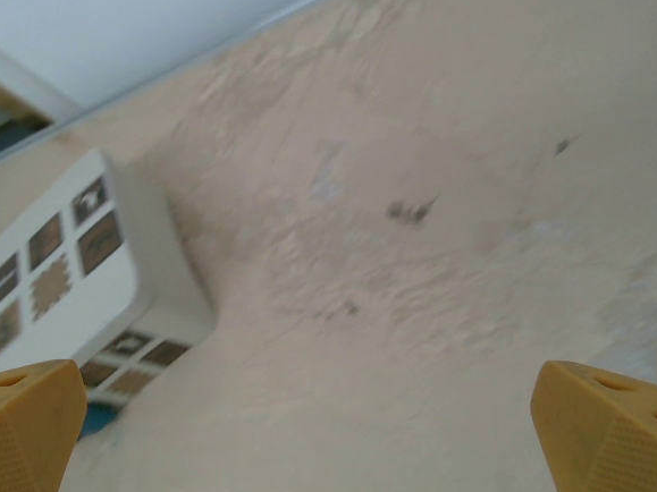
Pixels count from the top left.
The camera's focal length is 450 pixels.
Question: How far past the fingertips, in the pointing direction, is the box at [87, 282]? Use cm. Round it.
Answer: 18 centimetres.

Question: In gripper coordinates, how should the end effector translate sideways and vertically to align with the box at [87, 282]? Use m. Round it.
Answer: Left 0.15 metres and down 0.10 metres.

